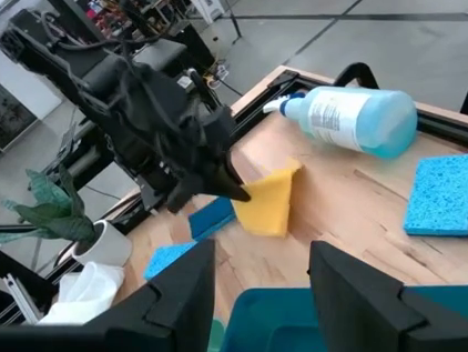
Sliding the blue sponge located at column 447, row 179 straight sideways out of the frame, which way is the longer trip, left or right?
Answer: Left.
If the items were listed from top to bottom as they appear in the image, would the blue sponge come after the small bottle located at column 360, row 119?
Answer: Yes.
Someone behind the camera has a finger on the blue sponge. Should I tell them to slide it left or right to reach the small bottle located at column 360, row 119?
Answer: Left.
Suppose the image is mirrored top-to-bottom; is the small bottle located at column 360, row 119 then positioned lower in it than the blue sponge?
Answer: Yes.
